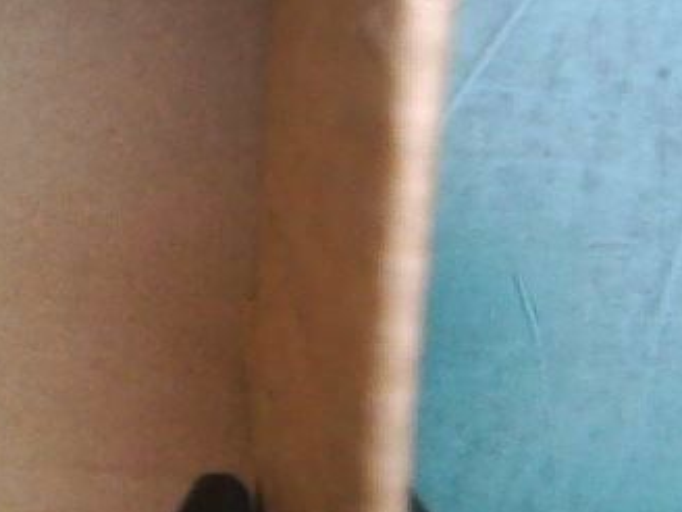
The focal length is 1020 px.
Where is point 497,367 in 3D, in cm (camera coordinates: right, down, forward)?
(2.7, 1.9, 17.9)

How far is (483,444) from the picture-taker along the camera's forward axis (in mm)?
181

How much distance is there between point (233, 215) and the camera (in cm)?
17.0

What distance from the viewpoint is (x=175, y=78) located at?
165 mm

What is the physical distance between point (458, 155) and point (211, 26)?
4.5cm

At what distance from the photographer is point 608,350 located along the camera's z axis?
179mm

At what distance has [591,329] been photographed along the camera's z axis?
7.02 inches

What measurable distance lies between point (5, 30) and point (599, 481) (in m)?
0.126

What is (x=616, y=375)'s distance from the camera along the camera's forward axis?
0.180m

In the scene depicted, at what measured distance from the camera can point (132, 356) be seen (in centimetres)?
17.3

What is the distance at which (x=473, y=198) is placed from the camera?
17.3 cm

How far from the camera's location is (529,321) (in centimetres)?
17.8

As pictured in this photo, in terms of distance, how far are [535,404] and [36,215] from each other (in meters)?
0.091

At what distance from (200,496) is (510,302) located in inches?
3.26

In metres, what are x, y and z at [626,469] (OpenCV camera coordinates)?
(0.050, 0.038, 0.184)

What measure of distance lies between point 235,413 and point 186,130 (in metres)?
0.049

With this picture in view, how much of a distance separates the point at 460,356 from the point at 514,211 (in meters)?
0.027

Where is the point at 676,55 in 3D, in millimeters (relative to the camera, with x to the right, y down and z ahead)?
(54, -32, 171)
